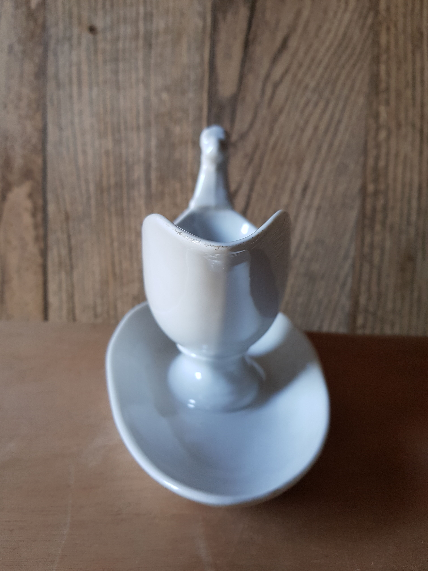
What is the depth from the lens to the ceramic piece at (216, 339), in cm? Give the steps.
Edge pixels: (203, 129), (282, 490)
Physical size across the view ~ 24.0 cm
Apparent size = sqrt((282 - 203)**2 + (490 - 129)**2) = 370 px
Focal length ~ 430 px
Depth = focal length * physical size / apparent size = 430 * 24.0 / 370 = 27.9 cm
